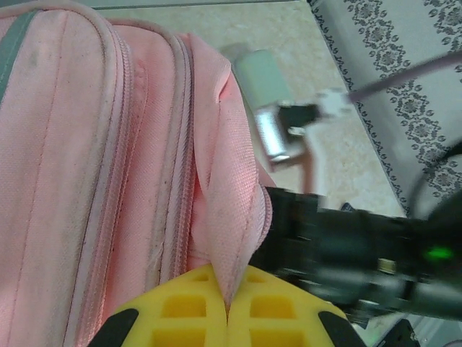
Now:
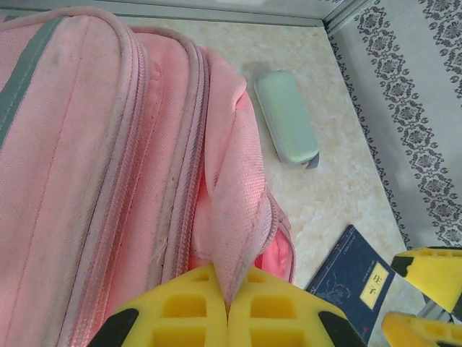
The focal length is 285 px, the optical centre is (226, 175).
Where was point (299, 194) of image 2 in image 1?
[290, 176]
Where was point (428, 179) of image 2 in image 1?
[426, 149]
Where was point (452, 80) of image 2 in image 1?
[443, 42]
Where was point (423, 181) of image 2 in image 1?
[421, 152]
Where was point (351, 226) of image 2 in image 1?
[346, 204]
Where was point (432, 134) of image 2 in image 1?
[426, 102]
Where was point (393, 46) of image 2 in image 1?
[380, 12]
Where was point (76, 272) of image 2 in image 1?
moved
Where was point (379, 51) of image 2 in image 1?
[366, 19]
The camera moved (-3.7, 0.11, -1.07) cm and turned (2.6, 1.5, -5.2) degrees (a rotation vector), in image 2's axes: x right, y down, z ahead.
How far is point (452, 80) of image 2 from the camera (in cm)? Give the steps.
Match in image 1: (443, 42)
Lens distortion: small
Corrected for the turn = (443, 42) rotated by (-2.6, -1.5, 5.2) degrees = (438, 79)
Disparity in x = 438 - 452 = -14 px
Pixels from centre = 438 - 226 = 212 px
Depth = (focal length · move right - pixels from centre · move ahead) / disparity = (285 · (-3.7) - 212 · (-1.07)) / (-14) = (-1054.5 - (-226.84)) / (-14) = -827.66 / (-14) = 59.1 cm
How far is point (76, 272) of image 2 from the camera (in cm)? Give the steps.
Match in image 1: it moved, so can't triangulate
Depth ≈ 9.4 cm
